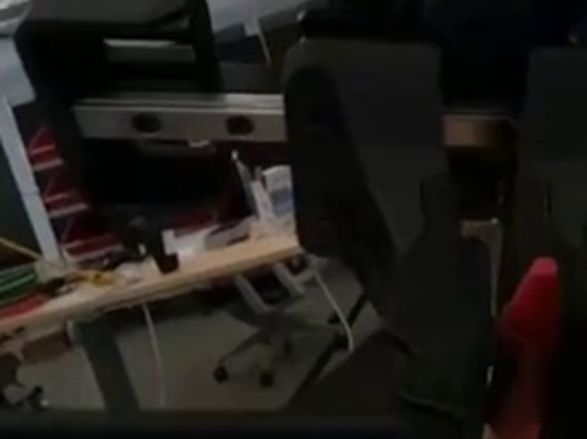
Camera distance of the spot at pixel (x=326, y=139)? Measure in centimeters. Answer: The camera is 13.9 cm from the spot at pixel (x=326, y=139).
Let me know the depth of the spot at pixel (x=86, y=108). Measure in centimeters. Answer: 16.5 cm.
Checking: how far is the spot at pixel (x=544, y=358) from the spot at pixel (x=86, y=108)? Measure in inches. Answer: 4.5 in or so.
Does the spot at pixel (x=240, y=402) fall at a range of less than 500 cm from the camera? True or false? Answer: true
